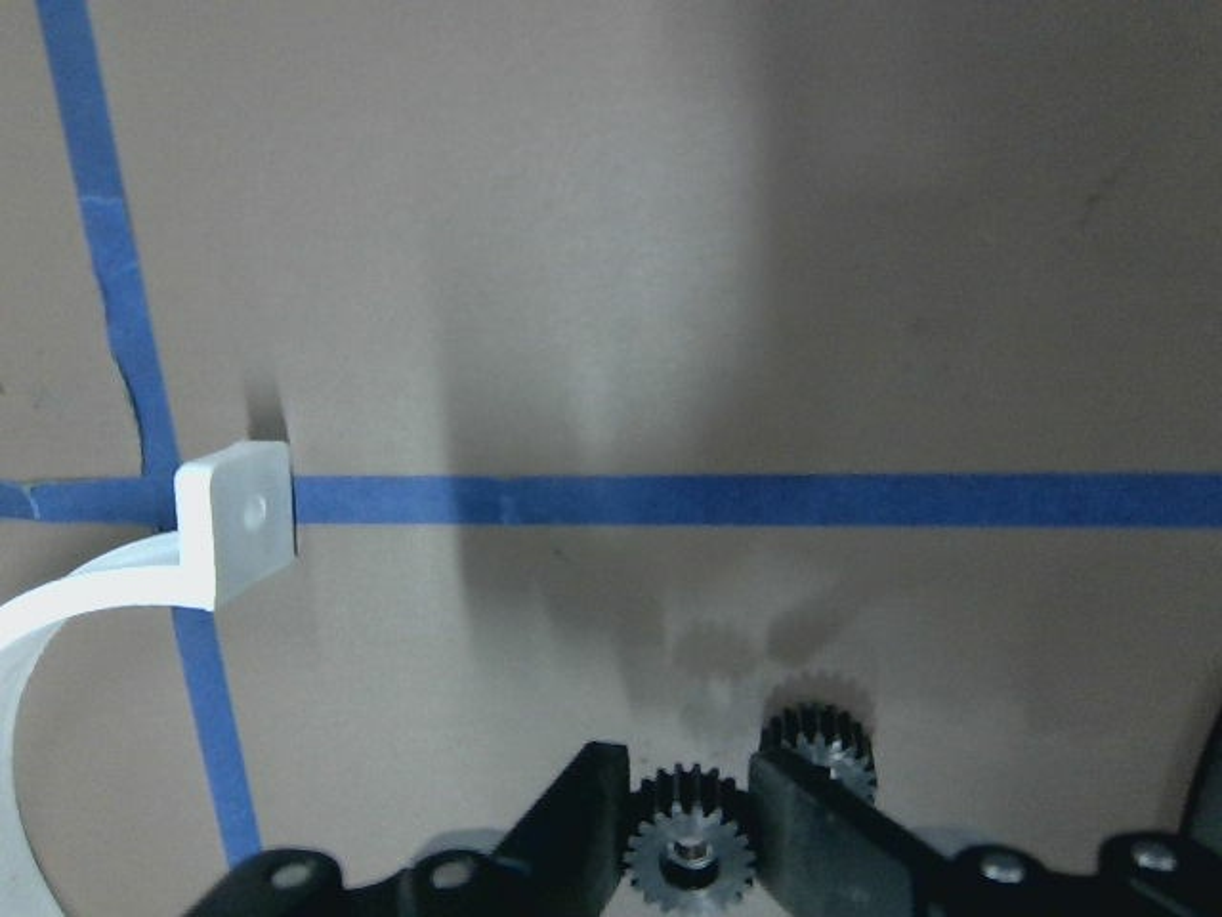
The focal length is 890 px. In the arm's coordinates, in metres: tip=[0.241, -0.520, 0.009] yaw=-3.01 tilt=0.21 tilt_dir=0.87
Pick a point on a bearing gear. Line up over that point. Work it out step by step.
Bearing gear: pixel (816, 730)
Spot straight below the gripper: (692, 727)
Offset right in the picture ~ 0.024 m
Offset up in the picture ~ 0.005 m
Picture right, in the arm's axes = (cos(yaw), sin(yaw)) = (cos(-3.01), sin(-3.01)) = (-0.991, -0.131)
Picture up, in the arm's axes = (-sin(yaw), cos(yaw)) = (0.131, -0.991)
Move = offset right * picture right + offset up * picture up = 0.024 * (-0.991, -0.131) + 0.005 * (0.131, -0.991) = (-0.023, -0.008) m
Goal = tip + move = (0.241, -0.520) + (-0.023, -0.008) = (0.218, -0.528) m
Distance to move = sqrt((-0.023)**2 + (-0.008)**2) = 0.024 m
Lined up before moving (within 0.02 m)? 0.024 >= 0.02, so no
